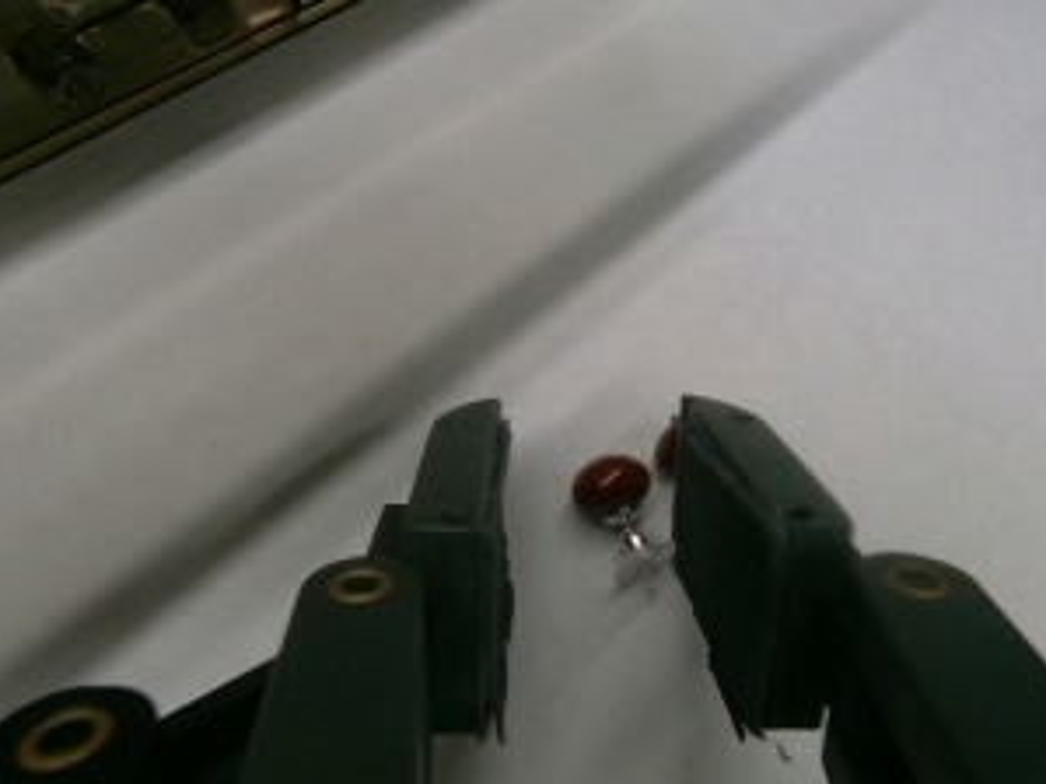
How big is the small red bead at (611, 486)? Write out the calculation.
True span ~ 1.1 cm
Edge pixels: (575, 486), (648, 486)
Span in the image = 648 - 575 = 73 px
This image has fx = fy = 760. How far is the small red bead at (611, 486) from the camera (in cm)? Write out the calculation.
Depth = focal length * true span / span in the image = 760 * 1.1 / 73 = 11.5 cm
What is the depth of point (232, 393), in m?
0.121
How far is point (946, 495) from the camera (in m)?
0.121
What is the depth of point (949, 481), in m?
0.122
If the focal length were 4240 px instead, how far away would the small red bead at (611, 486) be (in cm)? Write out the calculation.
Depth = focal length * true span / span in the image = 4240 * 1.1 / 73 = 63.9 cm
